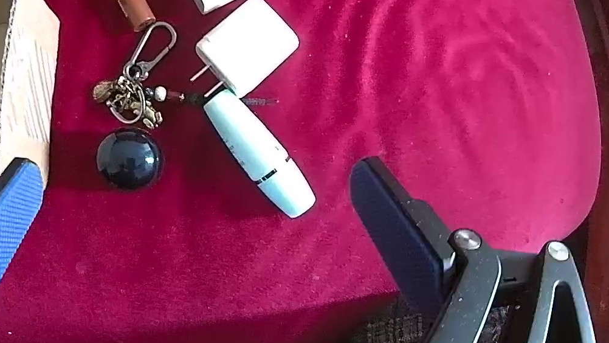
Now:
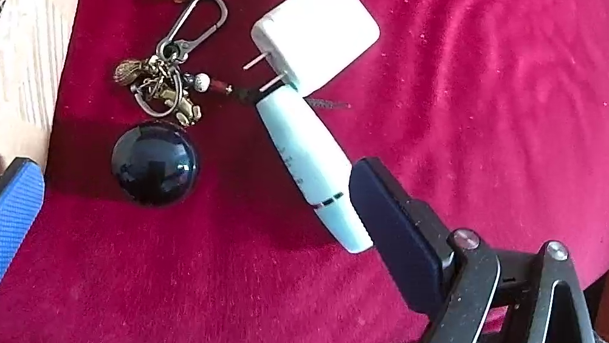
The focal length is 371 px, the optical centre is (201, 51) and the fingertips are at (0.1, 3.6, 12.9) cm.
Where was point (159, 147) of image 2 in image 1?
[132, 147]
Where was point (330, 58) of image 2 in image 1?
[259, 65]
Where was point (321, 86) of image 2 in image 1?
[253, 88]
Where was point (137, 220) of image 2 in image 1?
[121, 207]
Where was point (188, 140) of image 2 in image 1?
[152, 139]
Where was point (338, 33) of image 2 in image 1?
[264, 44]
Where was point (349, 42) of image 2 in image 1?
[273, 51]
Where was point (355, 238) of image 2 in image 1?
[292, 205]
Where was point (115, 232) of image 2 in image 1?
[106, 218]
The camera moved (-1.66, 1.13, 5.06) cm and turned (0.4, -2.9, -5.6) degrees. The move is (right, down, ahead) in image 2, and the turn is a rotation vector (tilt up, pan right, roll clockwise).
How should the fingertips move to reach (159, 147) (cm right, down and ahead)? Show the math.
In image 1: (132, 147)
Lens distortion: too large to triangulate
Depth by eye ≈ 14.5 cm
Right of the camera ≈ -1.7 cm
Down from the camera ≈ 3.9 cm
From the fingertips = (right, down, depth) − fingertips = (-1.7, 3.9, 14.5) − (0.1, 3.6, 12.9) = (-1.8, 0.3, 1.6) cm
If I closed now, would that point be between the fingertips? maybe
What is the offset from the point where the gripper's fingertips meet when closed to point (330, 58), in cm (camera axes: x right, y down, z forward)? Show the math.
In image 1: (259, 65)
Lens distortion: too large to triangulate
Depth by eye ≈ 16.6 cm
Right of the camera ≈ 6.0 cm
Down from the camera ≈ 0.3 cm
From the fingertips = (right, down, depth) − fingertips = (6.0, 0.3, 16.6) − (0.1, 3.6, 12.9) = (5.9, -3.3, 3.7) cm
If I closed now, would that point be between the fingertips? no
